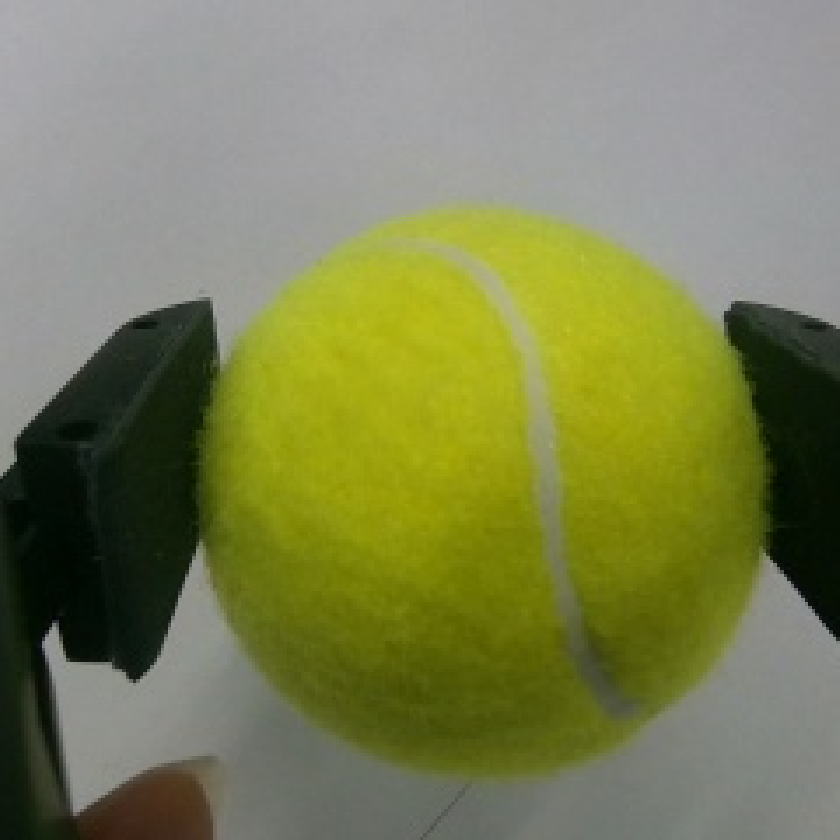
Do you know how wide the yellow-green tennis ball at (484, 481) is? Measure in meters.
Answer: In reality, the yellow-green tennis ball at (484, 481) is 0.069 m wide.
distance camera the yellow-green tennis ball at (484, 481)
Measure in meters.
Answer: From where the picture was taken, the yellow-green tennis ball at (484, 481) is about 0.076 m away.
